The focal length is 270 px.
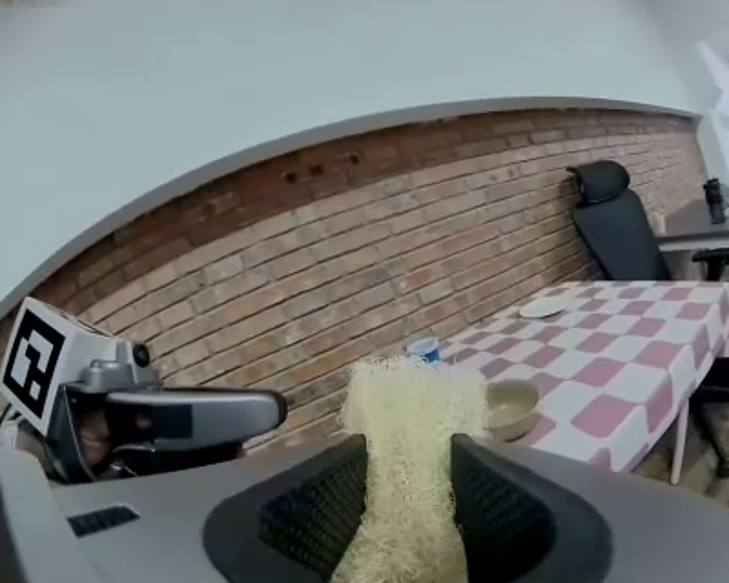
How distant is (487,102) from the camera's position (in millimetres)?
766

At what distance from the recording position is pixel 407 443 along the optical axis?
0.339 feet

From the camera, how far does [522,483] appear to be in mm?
60

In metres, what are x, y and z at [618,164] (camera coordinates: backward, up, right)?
(-0.842, 0.576, 1.081)

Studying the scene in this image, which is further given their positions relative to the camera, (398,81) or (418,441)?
(398,81)

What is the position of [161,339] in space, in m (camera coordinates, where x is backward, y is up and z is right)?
(-0.746, -0.137, -0.610)

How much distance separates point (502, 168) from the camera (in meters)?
0.899

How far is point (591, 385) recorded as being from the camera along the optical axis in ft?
1.143

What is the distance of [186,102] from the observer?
60.7 centimetres

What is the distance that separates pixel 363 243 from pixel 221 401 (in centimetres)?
71.2

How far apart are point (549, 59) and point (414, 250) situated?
1017 millimetres

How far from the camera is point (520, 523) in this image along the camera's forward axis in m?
0.054

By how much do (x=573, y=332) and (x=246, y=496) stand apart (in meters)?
0.702

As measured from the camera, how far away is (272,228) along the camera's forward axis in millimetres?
790

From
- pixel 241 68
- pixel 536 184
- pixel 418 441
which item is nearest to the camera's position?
pixel 418 441

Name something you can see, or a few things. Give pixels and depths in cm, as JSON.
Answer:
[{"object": "pale yellow scrubber", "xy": [407, 450], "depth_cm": 10.2}]

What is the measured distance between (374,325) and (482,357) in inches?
13.11

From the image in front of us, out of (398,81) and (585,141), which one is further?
(585,141)
